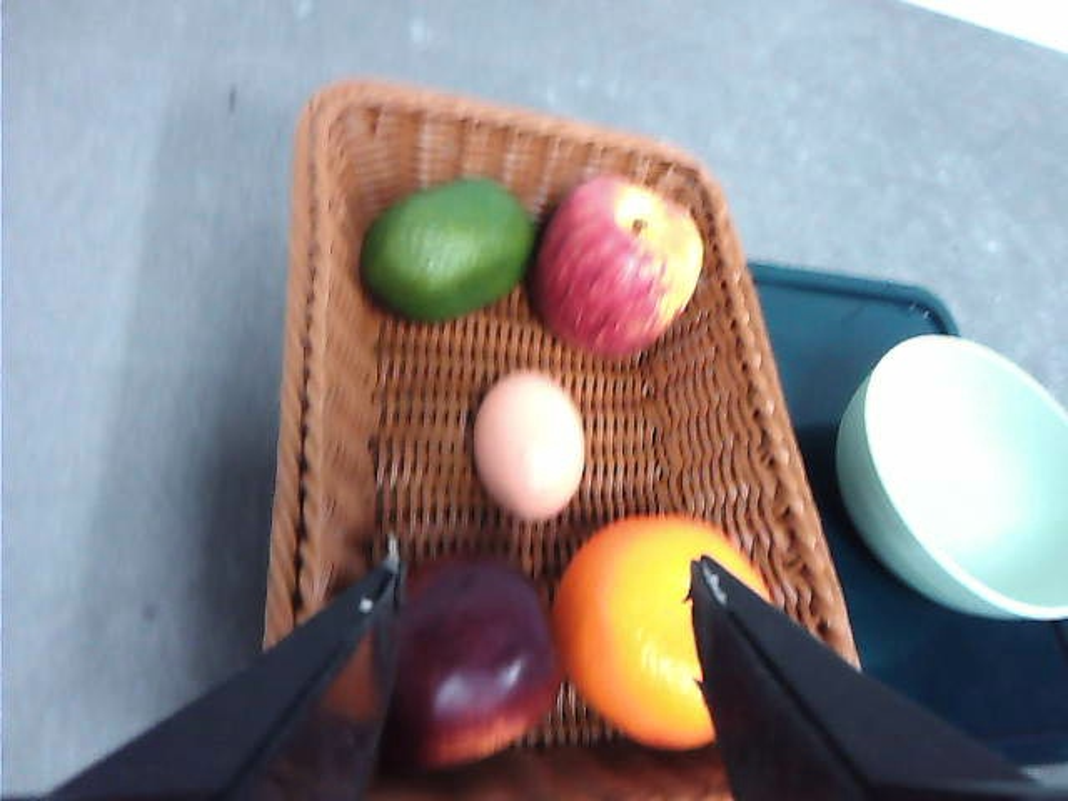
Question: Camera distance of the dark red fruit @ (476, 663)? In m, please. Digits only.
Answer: 0.220

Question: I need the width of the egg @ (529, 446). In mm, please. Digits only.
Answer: 43

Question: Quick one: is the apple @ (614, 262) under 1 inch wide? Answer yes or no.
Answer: No.

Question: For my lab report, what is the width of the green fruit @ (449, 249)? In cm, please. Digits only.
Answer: 5.2

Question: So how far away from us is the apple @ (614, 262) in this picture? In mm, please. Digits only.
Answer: 307

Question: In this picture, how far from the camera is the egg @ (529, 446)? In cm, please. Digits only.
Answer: 28.6

